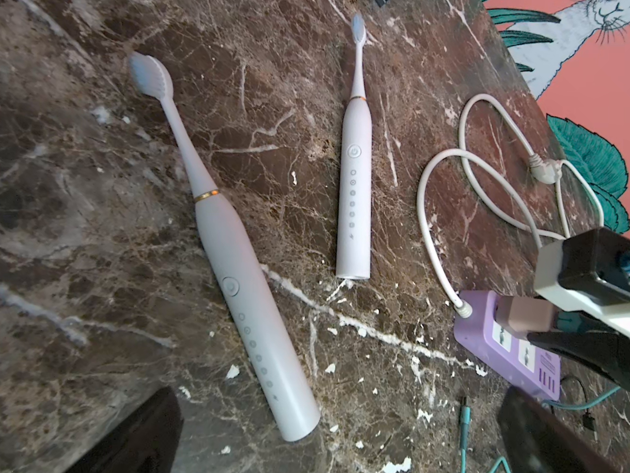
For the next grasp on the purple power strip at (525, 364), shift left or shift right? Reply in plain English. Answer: Relative to my fingers, the purple power strip at (525, 364) is on my right.
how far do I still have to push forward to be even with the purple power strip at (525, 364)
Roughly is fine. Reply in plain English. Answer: Along the gripper's pointing direction, the purple power strip at (525, 364) lies ahead of the fingertips by 17 centimetres.
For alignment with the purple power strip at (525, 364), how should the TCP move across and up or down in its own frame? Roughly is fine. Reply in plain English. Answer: The in-plane displacement from the gripper axis to the purple power strip at (525, 364) amounts to 19 centimetres to the right and 18 centimetres down.
